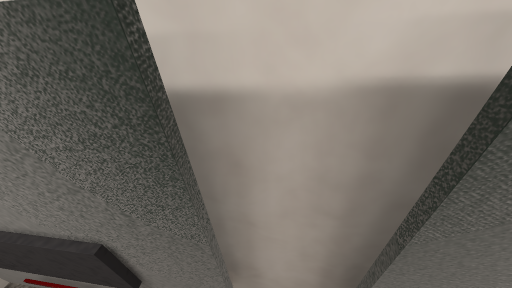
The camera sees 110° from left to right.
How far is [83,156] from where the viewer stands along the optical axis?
53.7 centimetres

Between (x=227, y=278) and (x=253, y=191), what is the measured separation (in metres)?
0.52

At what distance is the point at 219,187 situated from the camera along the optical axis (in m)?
1.04

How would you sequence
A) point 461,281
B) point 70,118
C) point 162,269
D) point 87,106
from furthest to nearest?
point 162,269 → point 461,281 → point 70,118 → point 87,106

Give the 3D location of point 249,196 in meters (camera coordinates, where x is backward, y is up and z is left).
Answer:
(-1.053, -0.304, 0.038)

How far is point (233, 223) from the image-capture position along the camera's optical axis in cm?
124.2

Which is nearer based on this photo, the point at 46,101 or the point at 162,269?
the point at 46,101

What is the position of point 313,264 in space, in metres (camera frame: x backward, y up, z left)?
(-1.421, -0.941, -0.449)

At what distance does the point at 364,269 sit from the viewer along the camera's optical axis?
135.5 centimetres

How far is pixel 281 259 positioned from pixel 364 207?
2.750 ft

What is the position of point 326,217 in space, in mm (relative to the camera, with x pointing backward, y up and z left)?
(-1066, -431, -413)

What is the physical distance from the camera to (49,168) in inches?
23.46

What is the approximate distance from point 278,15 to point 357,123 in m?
0.48

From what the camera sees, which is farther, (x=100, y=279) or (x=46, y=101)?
(x=100, y=279)

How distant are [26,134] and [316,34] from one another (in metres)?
0.89

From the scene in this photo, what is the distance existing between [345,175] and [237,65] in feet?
2.26

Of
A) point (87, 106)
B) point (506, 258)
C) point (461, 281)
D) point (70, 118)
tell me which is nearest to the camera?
point (87, 106)

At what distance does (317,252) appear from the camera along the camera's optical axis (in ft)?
4.29

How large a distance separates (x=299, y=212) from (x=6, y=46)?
120.1 cm

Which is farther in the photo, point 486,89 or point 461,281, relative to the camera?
point 461,281

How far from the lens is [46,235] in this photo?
3.106 feet

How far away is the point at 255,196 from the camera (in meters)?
1.05

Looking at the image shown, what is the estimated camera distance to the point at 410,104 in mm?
640
